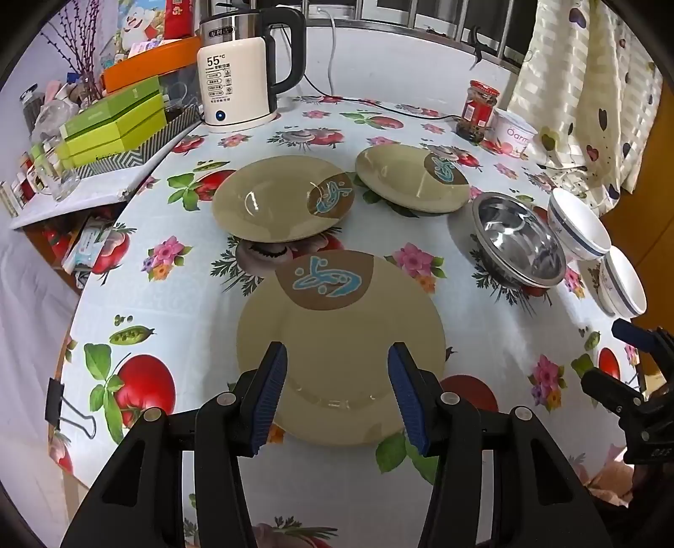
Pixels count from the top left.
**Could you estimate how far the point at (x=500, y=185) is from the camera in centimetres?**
34.0 cm

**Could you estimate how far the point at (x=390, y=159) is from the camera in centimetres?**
31.6 cm

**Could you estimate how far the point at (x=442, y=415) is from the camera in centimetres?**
7.0 cm

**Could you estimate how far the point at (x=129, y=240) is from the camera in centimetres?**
23.2 cm

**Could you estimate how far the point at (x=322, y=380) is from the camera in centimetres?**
16.7 cm

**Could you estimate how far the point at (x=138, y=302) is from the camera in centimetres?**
19.1 cm

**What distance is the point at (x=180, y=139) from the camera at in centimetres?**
41.2 cm

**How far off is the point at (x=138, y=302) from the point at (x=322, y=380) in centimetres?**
18.3 cm

